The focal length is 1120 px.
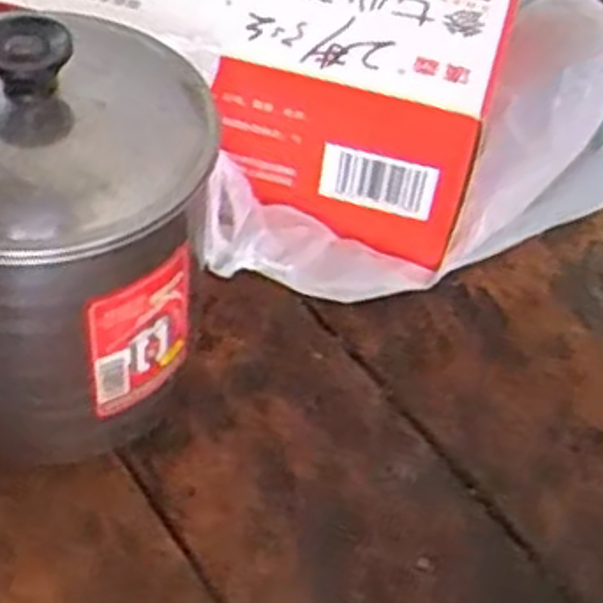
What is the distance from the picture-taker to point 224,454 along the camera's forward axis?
378mm

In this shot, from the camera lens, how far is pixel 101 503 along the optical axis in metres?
0.363

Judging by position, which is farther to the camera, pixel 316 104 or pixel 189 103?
pixel 316 104

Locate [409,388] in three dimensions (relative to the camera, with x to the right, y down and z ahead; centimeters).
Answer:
(3.8, 3.1, 40.1)

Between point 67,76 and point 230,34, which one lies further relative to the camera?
point 230,34

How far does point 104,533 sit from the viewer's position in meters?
0.357

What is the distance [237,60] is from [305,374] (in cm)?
11.3

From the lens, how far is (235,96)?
1.295ft

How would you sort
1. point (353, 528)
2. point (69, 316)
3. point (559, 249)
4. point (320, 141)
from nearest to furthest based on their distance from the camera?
1. point (69, 316)
2. point (353, 528)
3. point (320, 141)
4. point (559, 249)

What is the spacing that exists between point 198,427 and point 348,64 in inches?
5.32

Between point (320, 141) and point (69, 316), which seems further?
point (320, 141)

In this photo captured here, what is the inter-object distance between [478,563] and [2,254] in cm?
18.0

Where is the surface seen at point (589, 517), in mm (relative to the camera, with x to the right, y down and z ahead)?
(94, 71, 374)

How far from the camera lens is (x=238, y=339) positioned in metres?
0.406

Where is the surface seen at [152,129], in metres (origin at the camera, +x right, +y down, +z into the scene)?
(-0.043, -0.049, 0.318)

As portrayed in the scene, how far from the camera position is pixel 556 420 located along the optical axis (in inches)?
15.64

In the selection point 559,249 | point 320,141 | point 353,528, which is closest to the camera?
point 353,528

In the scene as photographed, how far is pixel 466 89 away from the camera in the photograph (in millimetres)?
379

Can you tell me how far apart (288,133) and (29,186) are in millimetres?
124

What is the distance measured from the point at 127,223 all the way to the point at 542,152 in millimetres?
197

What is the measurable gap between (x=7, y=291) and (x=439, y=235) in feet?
0.581

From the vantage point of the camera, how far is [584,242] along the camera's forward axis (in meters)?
0.452

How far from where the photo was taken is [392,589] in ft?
1.156
